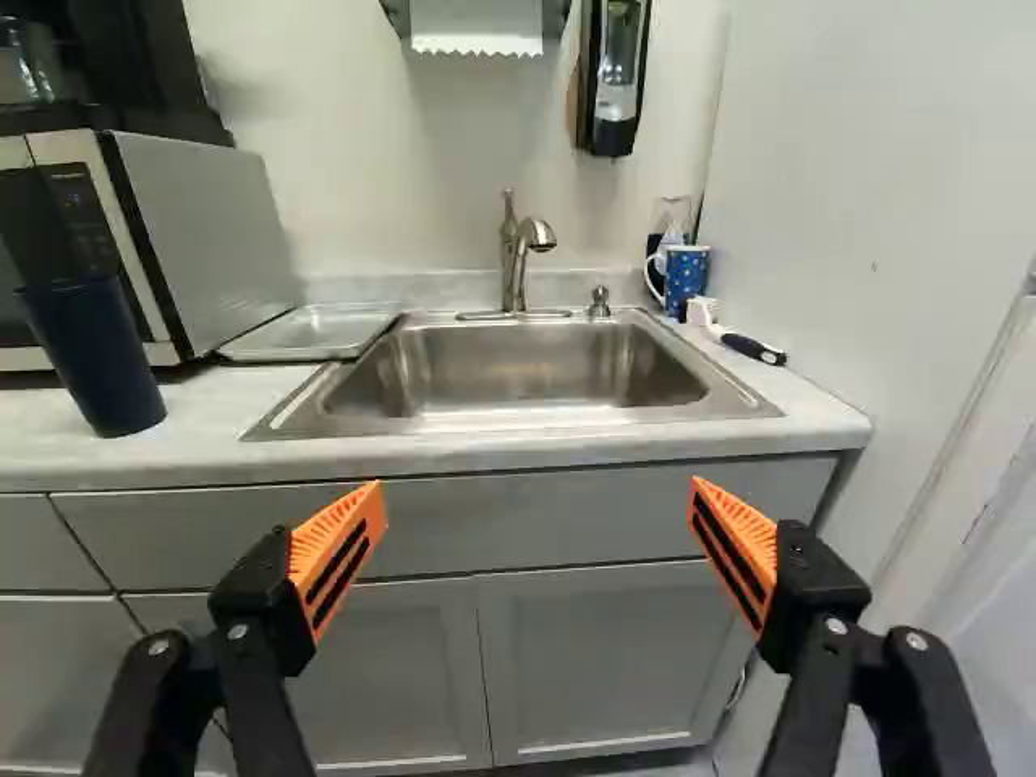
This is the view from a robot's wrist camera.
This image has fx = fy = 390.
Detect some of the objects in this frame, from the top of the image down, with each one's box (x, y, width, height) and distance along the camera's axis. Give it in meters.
black soap dispenser: [575, 0, 77, 159], 0.671 m
paper towel dispenser: [379, 0, 192, 57], 0.587 m
silver microwave: [0, 130, 301, 241], 0.567 m
metal faucet: [499, 188, 58, 124], 0.632 m
blue patterned mug: [656, 246, 55, 73], 0.794 m
clear tray: [219, 304, 182, 59], 0.779 m
stainless steel sink: [244, 309, 536, 131], 0.861 m
gray cabinet: [478, 560, 273, 206], 0.599 m
gray cabinet: [126, 580, 364, 194], 0.567 m

